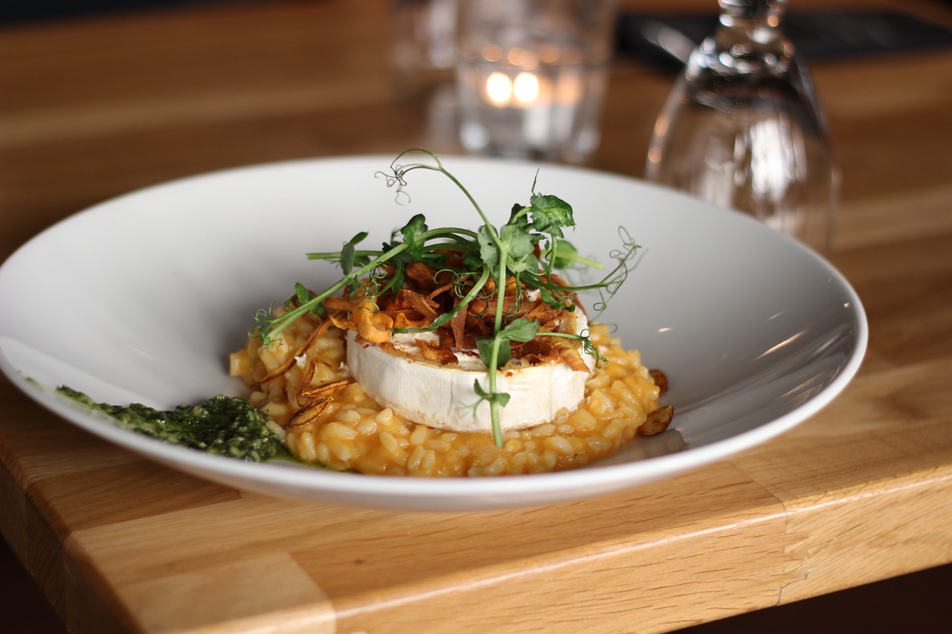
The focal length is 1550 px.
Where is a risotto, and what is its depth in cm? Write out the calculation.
Location: (421, 444)
Opposite edges: (250, 399), (638, 426)
Size in pixels = √((638 − 250)² + (426 − 399)²) = 389 px
Physical size ≈ 11.4 cm
Distance = focal length × physical size ÷ size in pixels = 1550 × 11.4 ÷ 389 = 45.4 cm
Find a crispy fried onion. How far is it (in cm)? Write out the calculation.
Location: (462, 325)
Opposite edges: (326, 302), (573, 332)
Size in pixels = √((573 − 326)² + (332 − 302)²) = 249 px
Physical size ≈ 7.3 cm
Distance = focal length × physical size ÷ size in pixels = 1550 × 7.3 ÷ 249 = 45.4 cm
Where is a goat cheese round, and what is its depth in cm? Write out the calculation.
Location: (457, 390)
Opposite edges: (350, 373), (583, 394)
Size in pixels = √((583 − 350)² + (394 − 373)²) = 234 px
Physical size ≈ 6.8 cm
Distance = focal length × physical size ÷ size in pixels = 1550 × 6.8 ÷ 234 = 45.0 cm
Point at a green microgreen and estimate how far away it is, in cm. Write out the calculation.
Location: (470, 271)
Opposite edges: (256, 314), (631, 265)
Size in pixels = √((631 − 256)² + (314 − 265)²) = 378 px
Physical size ≈ 11.1 cm
Distance = focal length × physical size ÷ size in pixels = 1550 × 11.1 ÷ 378 = 45.5 cm
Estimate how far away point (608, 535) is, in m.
0.42
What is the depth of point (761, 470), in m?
0.46
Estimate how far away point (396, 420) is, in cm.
45.1
